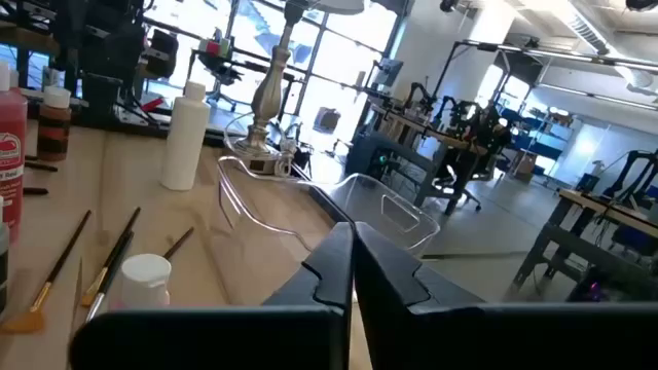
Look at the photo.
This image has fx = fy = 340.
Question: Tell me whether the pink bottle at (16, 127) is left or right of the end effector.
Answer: left

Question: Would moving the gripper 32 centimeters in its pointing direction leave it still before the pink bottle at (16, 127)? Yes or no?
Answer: no

